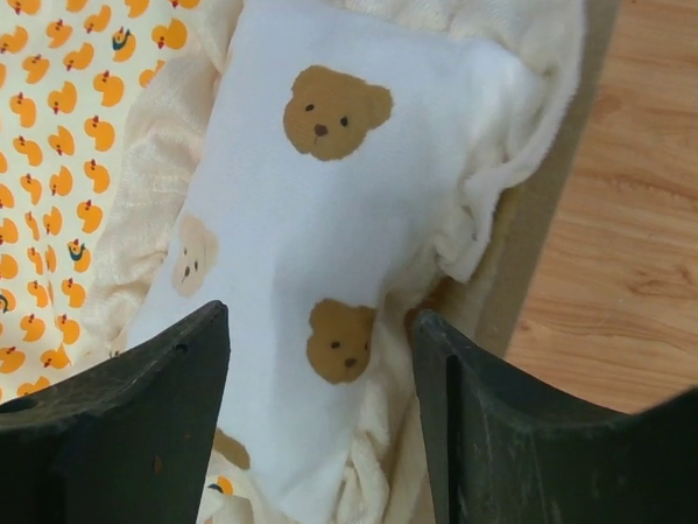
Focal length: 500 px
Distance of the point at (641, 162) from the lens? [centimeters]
41.7 centimeters
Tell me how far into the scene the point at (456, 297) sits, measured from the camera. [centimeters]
19.6 centimeters
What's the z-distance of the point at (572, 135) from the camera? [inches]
6.3 inches
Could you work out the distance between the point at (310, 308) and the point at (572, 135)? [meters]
0.104 meters
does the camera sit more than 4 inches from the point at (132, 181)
yes
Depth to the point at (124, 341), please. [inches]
9.5 inches
